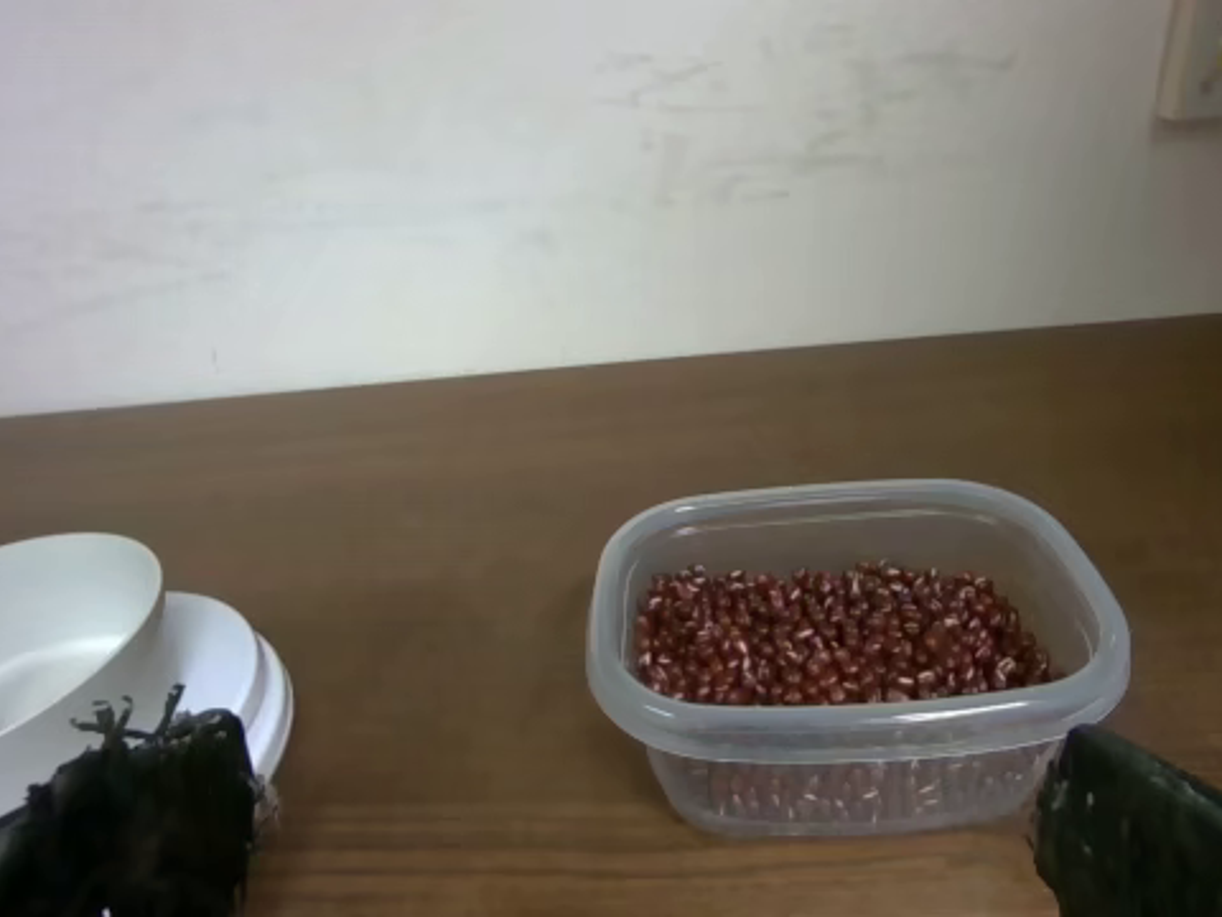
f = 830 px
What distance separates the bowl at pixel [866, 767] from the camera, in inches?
About 9.2 in.
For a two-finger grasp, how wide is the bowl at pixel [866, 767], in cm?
About 15.4 cm.
